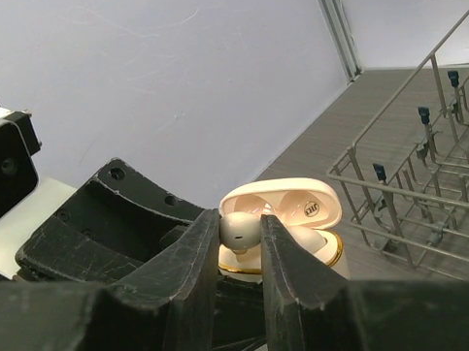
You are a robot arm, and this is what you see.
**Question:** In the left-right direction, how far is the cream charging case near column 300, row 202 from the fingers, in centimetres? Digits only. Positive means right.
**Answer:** +2.5

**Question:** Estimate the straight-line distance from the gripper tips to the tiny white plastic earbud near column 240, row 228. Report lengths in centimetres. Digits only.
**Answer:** 0.7

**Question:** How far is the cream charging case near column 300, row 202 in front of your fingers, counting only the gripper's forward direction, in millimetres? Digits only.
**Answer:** 11

